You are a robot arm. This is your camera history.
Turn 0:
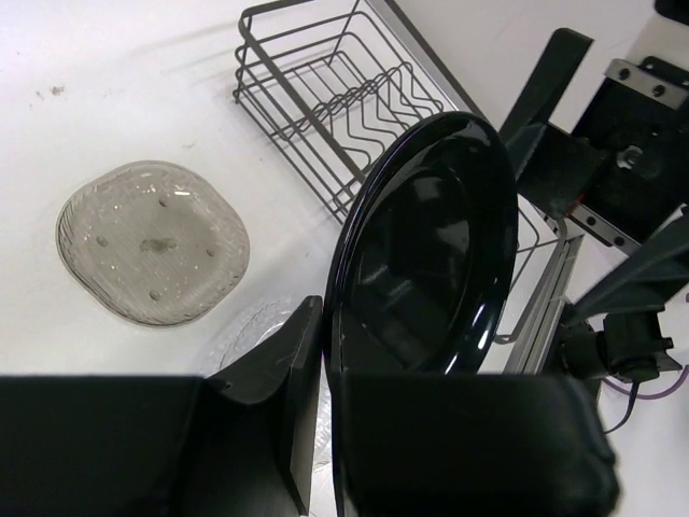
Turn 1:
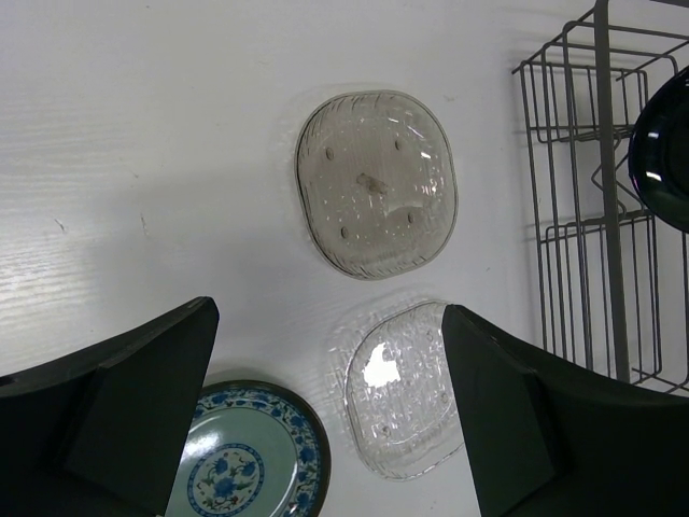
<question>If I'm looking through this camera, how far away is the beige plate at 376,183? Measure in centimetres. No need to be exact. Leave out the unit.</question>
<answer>35</answer>
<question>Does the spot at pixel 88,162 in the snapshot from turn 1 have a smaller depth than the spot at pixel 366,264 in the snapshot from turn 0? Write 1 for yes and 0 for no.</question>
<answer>0</answer>
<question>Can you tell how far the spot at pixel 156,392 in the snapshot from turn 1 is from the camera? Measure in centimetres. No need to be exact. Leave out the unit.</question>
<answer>11</answer>
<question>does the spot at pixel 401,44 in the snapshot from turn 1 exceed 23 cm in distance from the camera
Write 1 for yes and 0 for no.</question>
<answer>1</answer>
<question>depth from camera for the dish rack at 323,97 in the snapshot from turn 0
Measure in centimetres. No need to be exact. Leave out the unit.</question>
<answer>56</answer>
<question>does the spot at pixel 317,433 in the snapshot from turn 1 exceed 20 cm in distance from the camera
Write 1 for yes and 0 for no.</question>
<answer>1</answer>
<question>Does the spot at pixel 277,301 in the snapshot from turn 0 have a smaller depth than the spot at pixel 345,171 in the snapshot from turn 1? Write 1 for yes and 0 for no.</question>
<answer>0</answer>
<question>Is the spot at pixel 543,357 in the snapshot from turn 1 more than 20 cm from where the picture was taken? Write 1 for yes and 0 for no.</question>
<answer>0</answer>
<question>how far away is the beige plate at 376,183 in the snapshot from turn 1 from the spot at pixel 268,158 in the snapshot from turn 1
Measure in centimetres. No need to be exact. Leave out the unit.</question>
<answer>9</answer>
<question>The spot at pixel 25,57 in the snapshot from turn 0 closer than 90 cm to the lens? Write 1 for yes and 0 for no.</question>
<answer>1</answer>
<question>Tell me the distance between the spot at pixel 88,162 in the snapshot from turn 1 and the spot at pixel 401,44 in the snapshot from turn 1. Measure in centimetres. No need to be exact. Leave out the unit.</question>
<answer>26</answer>
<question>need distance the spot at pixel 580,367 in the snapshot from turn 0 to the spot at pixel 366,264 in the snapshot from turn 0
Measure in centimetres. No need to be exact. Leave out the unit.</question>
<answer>54</answer>
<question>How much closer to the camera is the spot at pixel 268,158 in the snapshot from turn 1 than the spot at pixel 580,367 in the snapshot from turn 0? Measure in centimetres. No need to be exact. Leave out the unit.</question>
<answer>28</answer>
